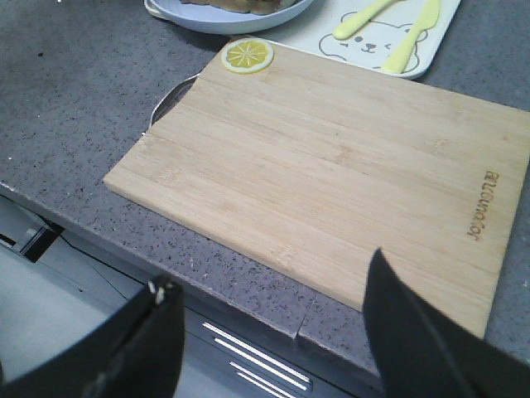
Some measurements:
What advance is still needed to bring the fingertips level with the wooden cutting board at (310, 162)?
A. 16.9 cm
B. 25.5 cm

B

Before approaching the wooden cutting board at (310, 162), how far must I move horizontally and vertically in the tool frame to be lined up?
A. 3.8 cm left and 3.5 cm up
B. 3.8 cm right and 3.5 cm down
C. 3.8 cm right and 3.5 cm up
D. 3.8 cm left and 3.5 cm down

B

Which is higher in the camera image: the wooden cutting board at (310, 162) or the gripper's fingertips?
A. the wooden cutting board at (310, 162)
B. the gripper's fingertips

A

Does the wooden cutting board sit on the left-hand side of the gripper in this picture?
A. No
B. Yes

A

